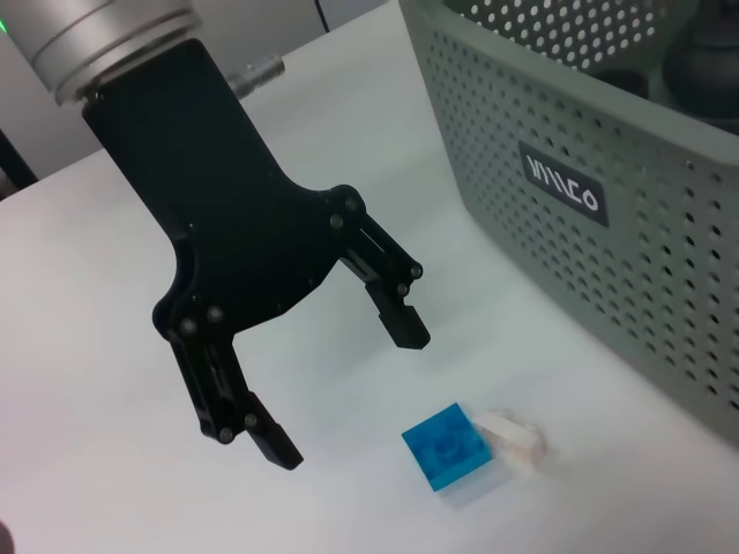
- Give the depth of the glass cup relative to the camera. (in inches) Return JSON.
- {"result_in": null}
- Of the small blue plastic block and the spot at x=398, y=201, which one is farther from the camera? Return JSON.
- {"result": "spot at x=398, y=201"}
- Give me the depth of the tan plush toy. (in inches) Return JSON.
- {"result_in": null}
